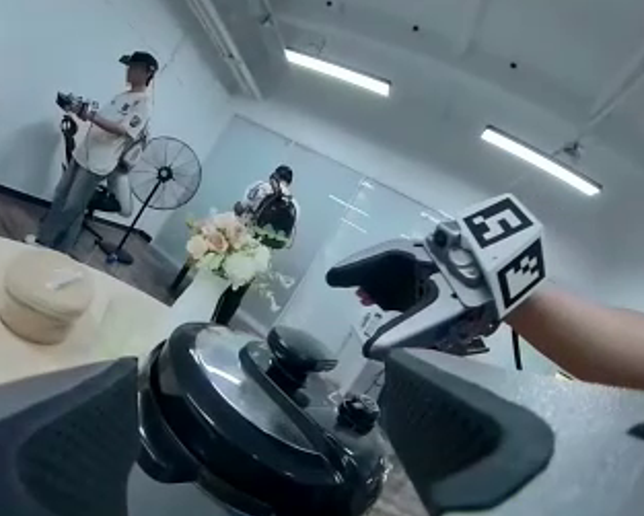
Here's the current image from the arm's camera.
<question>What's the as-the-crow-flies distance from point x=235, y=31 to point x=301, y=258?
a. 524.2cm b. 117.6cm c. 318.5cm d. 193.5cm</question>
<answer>c. 318.5cm</answer>
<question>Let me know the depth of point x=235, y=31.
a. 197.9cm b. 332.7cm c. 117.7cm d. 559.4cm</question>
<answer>b. 332.7cm</answer>
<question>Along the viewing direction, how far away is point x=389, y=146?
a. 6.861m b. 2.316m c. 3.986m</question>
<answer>c. 3.986m</answer>
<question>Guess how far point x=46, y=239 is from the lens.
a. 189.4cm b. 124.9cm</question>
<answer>a. 189.4cm</answer>
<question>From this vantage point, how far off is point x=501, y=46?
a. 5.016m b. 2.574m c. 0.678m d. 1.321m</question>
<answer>b. 2.574m</answer>
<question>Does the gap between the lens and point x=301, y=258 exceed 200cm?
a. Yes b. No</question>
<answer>a. Yes</answer>
